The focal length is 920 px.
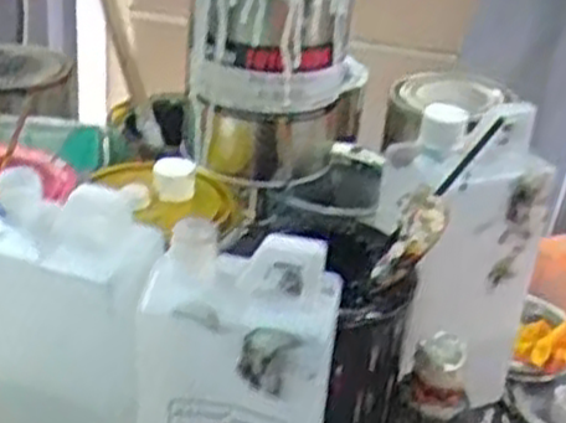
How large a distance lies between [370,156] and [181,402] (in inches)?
11.41

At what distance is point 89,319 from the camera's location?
465mm

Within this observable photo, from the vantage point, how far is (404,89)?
81.6 centimetres

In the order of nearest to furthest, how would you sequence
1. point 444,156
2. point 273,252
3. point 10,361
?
point 273,252, point 10,361, point 444,156

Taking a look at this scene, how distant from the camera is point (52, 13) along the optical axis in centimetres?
209.8

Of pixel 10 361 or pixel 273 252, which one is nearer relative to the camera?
pixel 273 252

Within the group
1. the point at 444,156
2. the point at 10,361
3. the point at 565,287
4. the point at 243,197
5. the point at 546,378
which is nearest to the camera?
the point at 10,361

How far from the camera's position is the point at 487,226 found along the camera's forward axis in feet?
1.89

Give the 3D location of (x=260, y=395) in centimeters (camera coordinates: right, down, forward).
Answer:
(-1.1, 9.0, 45.4)

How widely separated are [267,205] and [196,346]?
193 mm

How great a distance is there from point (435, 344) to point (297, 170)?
0.15 meters

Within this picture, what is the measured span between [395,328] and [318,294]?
0.10m

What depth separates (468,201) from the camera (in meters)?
0.56

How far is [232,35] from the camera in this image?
0.57 metres

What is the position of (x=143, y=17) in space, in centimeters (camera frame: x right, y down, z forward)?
(-35.2, -48.9, 231.3)

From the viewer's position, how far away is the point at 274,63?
1.909 ft

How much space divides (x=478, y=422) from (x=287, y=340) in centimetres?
29.4

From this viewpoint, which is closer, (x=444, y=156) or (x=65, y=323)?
(x=65, y=323)

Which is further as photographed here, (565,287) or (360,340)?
(565,287)

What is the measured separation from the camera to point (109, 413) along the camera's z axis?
486 mm

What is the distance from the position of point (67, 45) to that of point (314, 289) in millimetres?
1906

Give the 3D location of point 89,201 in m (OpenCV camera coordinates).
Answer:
(-0.100, -0.005, 0.474)

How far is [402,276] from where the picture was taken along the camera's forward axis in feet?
1.72
